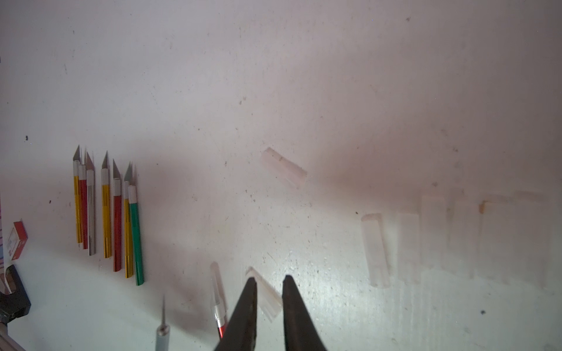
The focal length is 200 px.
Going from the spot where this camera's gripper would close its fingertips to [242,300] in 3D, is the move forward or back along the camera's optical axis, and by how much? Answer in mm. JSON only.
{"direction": "back", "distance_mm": 21}

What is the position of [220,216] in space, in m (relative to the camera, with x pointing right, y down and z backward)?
(-0.050, 0.038, -0.196)

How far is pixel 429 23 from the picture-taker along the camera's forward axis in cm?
12.6

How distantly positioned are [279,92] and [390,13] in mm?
89

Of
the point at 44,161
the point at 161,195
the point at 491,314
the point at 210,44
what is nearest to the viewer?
the point at 491,314

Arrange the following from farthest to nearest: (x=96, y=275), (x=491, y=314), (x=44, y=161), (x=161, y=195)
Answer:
(x=44, y=161) > (x=96, y=275) > (x=161, y=195) > (x=491, y=314)

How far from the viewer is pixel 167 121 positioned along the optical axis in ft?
0.727

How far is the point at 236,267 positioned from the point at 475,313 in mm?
174

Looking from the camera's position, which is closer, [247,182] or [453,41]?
[453,41]

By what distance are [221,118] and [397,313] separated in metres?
0.205

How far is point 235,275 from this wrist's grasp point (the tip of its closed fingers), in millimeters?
109

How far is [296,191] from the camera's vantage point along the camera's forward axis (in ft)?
0.538

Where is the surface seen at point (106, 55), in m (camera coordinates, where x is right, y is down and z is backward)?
(-0.222, -0.151, -0.264)

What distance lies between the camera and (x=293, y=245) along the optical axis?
166 mm

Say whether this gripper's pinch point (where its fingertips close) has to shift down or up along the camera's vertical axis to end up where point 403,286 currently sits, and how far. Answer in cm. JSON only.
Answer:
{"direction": "down", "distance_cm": 2.1}

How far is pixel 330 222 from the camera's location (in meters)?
0.154

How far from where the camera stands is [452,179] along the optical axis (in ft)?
0.405

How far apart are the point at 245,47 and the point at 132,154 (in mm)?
186

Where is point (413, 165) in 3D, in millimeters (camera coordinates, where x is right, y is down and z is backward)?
(95, -6, -131)

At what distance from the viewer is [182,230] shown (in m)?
0.217

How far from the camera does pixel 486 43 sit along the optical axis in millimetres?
115

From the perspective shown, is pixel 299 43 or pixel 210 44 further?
pixel 210 44

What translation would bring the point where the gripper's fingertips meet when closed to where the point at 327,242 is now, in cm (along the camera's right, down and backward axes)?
(4.4, -0.2, -6.0)

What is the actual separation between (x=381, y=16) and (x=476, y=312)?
0.618ft

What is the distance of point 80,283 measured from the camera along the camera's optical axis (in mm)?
306

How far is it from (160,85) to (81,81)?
16.9 cm

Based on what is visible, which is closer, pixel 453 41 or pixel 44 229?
pixel 453 41
